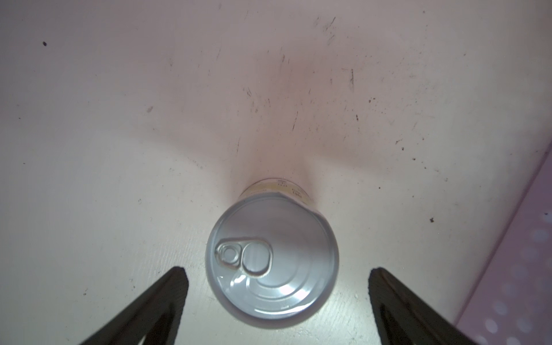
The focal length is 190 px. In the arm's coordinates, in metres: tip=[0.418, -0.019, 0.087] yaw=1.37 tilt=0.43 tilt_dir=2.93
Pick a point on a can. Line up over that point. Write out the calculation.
Can: at (273, 253)
Going straight down, the gripper lands at: (276, 262)
Offset right in the image ≈ -0.002 m
Offset up in the image ≈ 0.005 m
Image right, in the arm's axes = (cos(yaw), sin(yaw)) = (cos(1.37), sin(1.37)) = (0.199, 0.980)
Image up, in the arm's axes = (-sin(yaw), cos(yaw)) = (-0.980, 0.199)
Move = offset right * image right + offset up * image up = -0.002 * (0.199, 0.980) + 0.005 * (-0.980, 0.199) = (-0.005, -0.001) m
New position = tip + move = (0.418, -0.019) + (-0.005, -0.001) = (0.413, -0.020) m
Distance to move = sqrt((-0.005)^2 + (-0.001)^2) = 0.005 m
Already lined up (within 0.02 m)? 0.005 < 0.02, so yes
